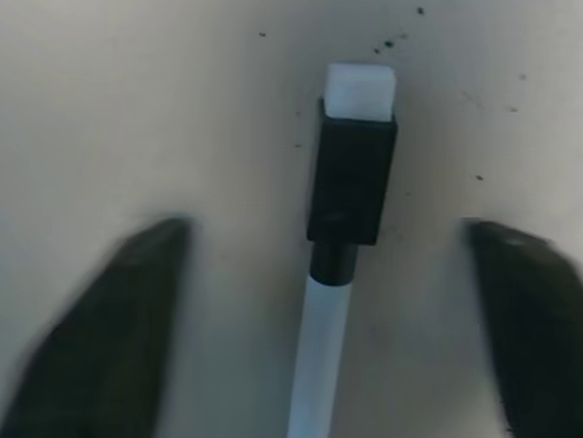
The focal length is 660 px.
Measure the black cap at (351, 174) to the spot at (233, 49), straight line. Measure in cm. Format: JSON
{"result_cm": 3.0}

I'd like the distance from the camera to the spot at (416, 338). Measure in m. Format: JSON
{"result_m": 0.145}

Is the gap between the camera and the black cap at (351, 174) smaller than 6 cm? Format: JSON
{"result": false}

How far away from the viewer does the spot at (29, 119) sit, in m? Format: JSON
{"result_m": 0.118}

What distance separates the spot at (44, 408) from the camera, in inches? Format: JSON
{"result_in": 3.0}

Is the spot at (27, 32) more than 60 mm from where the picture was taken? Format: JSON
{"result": true}

